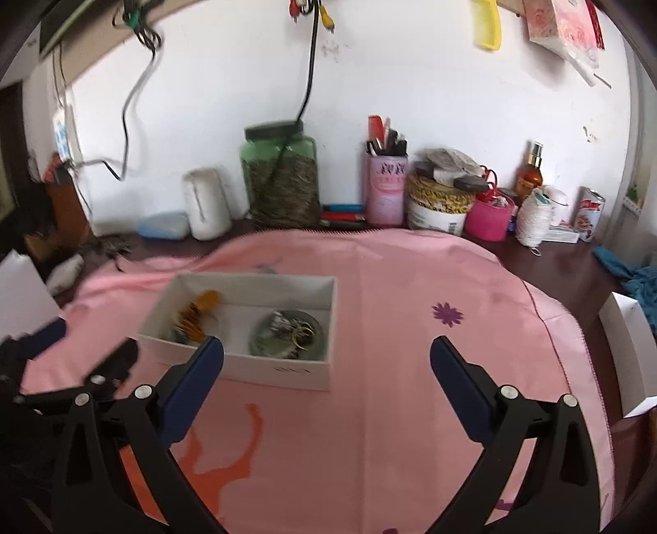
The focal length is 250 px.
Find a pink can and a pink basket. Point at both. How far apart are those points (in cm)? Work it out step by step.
Pink can: pixel (386, 182), depth ≈ 34.1 cm
Pink basket: pixel (487, 221), depth ≈ 34.3 cm
Offset in the image plane ≈ 18.0 cm
Depth offset = 34.3 − 34.1 = 0.2 cm
Distance = √(offset in the image plane² + depth offset²) = √(18.0² + 0.2²) = 18.0 cm
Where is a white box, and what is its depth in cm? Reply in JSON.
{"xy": [249, 297], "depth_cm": 26.4}
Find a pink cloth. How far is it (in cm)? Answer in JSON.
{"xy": [375, 455], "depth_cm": 14.6}
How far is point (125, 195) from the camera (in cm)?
42.1
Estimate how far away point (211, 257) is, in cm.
32.0
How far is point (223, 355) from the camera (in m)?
0.10
